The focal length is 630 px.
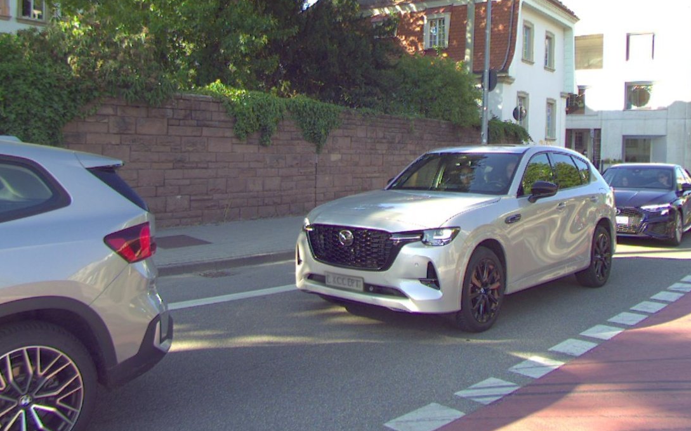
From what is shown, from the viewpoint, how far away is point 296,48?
17.7 meters

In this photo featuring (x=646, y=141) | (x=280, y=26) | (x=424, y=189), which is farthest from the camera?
(x=646, y=141)

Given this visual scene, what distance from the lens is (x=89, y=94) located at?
393 inches

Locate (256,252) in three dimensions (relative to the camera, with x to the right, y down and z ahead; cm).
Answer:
(-135, 53, 943)

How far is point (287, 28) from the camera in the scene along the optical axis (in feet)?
48.8

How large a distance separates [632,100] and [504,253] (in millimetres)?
43605

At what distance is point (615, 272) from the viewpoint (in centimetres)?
866

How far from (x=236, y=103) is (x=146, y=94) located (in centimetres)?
213

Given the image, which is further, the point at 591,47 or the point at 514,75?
the point at 591,47

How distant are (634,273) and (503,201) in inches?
136

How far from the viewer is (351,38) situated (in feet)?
62.5

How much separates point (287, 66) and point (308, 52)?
3.42 feet

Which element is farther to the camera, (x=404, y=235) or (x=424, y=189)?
(x=424, y=189)

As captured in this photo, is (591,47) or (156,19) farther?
(591,47)

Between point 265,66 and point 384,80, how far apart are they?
3597 mm

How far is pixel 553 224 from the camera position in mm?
6804

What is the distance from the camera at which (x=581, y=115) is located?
4627 centimetres

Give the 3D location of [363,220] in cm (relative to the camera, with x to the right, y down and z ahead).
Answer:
(15, 4, 561)

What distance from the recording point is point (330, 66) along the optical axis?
1734 cm

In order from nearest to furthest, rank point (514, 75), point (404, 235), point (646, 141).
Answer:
point (404, 235) < point (514, 75) < point (646, 141)

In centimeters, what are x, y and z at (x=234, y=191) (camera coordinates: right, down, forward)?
(-223, -45, 1257)

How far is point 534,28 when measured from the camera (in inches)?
1109

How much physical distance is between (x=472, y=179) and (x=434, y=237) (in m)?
2.50
